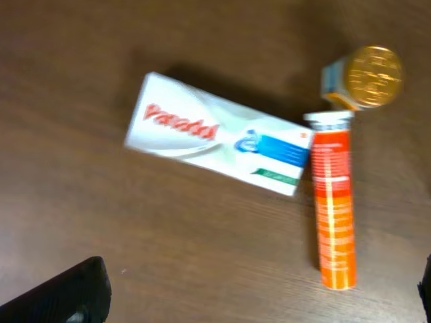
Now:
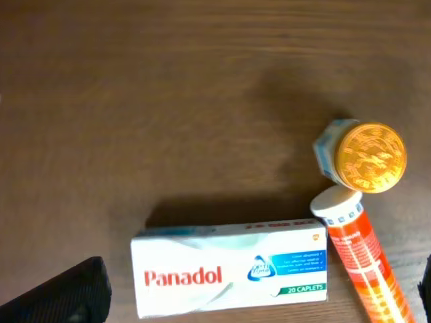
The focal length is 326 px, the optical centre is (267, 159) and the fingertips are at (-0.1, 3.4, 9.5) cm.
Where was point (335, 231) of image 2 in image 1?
[319, 137]
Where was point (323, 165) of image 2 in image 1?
[329, 83]
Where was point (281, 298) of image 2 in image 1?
[255, 177]
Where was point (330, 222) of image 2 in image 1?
[319, 128]
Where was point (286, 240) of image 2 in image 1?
[279, 127]
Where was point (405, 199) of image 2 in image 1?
[379, 148]
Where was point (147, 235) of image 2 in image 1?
[164, 76]
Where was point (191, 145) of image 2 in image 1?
[227, 27]
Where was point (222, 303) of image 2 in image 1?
[204, 161]
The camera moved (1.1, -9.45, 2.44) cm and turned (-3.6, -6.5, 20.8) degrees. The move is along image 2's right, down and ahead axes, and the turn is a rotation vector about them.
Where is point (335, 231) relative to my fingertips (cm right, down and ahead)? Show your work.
In image 1: (319, 137)
Lens distortion: small
With the camera's turn undone = (319, 137) rotated by (3.6, 6.5, -20.8) degrees = (342, 92)
Disparity in y = 92 - 231 = -139 px
Pixels from centre = 92 - 159 = -67 px
Depth = (focal length × move down - pixels from centre × move ahead) / disparity = (326 × (-9.45) - (-67) × 2.44) / (-139) = (-3080.7 - (-163.48)) / (-139) = -2917.22 / (-139) = 21.0 cm
Right of the camera = (x - centre x) × depth / focal length = (335 - 267) × 21.0 / 326 = 4.4 cm
Down from the camera = (y - centre y) × depth / focal length = (231 - 159) × 21.0 / 326 = 4.6 cm
From the fingertips = (right, down, depth) - fingertips = (4.4, 4.6, 21.0) - (-0.1, 3.4, 9.5) = (4.5, 1.2, 11.5) cm
Would the fingertips close on that exact spot? no
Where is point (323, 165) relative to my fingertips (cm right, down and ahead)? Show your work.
In image 1: (329, 83)
Lens distortion: small
With the camera's turn undone = (329, 83) rotated by (3.6, 6.5, -20.8) degrees = (332, 35)
Disparity in y = 35 - 165 = -130 px
Pixels from centre = 35 - 159 = -124 px
Depth = (focal length × move down - pixels from centre × move ahead) / disparity = (326 × (-9.45) - (-124) × 2.44) / (-130) = (-3080.7 - (-302.56)) / (-130) = -2778.14 / (-130) = 21.4 cm
Right of the camera = (x - centre x) × depth / focal length = (323 - 267) × 21.4 / 326 = 3.7 cm
Down from the camera = (y - centre y) × depth / focal length = (165 - 159) × 21.4 / 326 = 0.4 cm
From the fingertips = (right, down, depth) - fingertips = (3.7, 0.4, 21.4) - (-0.1, 3.4, 9.5) = (3.8, -3.0, 11.9) cm
Would the fingertips close on that exact spot? no
